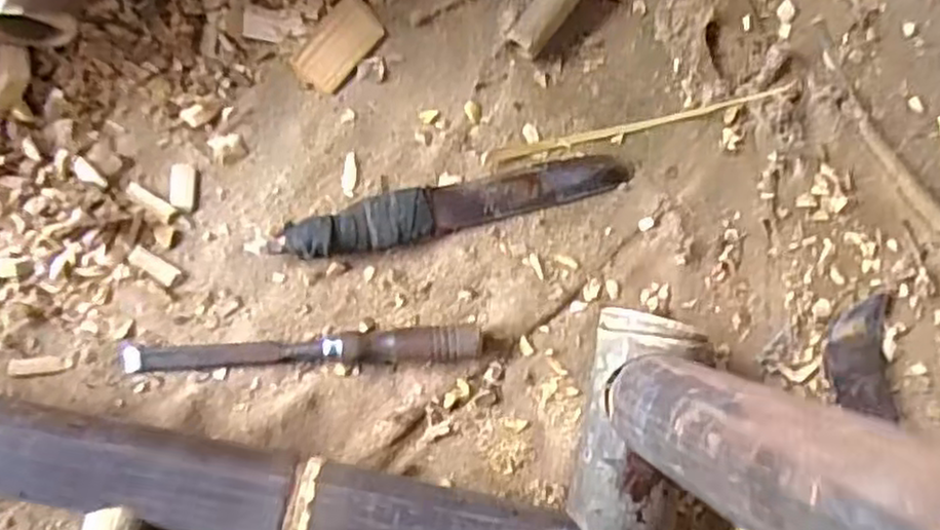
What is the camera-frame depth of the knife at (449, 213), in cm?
54.7
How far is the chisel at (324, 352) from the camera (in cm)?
52.9
